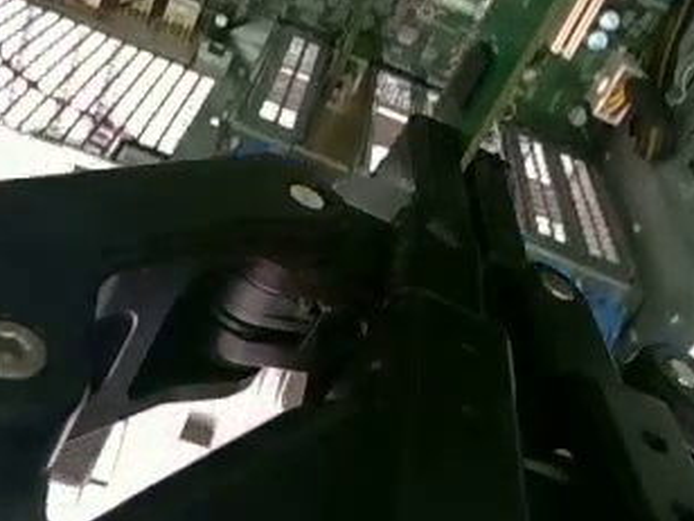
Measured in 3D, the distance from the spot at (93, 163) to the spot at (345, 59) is 12.7 cm.
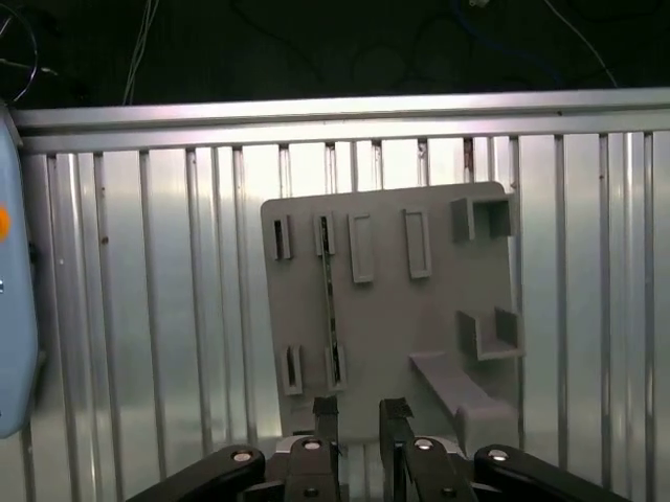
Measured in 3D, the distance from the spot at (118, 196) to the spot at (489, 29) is 119.0 cm.
